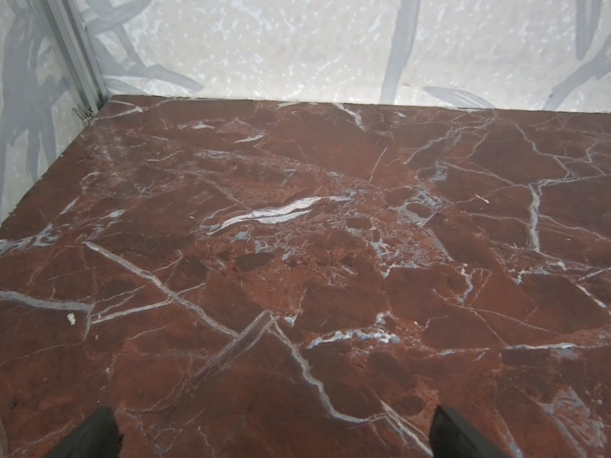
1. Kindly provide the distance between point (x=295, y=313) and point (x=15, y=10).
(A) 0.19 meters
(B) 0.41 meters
B
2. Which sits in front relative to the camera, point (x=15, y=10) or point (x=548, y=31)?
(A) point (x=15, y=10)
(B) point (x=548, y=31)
A
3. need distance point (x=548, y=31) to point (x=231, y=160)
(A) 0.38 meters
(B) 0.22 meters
A
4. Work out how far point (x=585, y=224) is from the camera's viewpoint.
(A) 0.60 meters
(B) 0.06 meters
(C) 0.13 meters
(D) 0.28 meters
D
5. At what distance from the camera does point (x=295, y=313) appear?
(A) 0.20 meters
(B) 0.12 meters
A
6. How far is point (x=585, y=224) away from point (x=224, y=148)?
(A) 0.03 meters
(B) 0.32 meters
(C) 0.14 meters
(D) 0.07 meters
B
